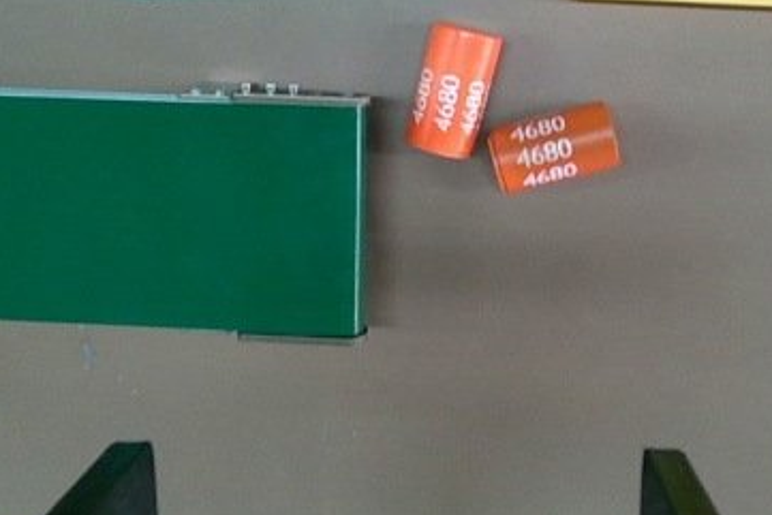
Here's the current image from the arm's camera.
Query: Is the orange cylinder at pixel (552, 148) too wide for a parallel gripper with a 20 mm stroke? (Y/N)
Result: Y
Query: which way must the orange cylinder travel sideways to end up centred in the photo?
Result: left
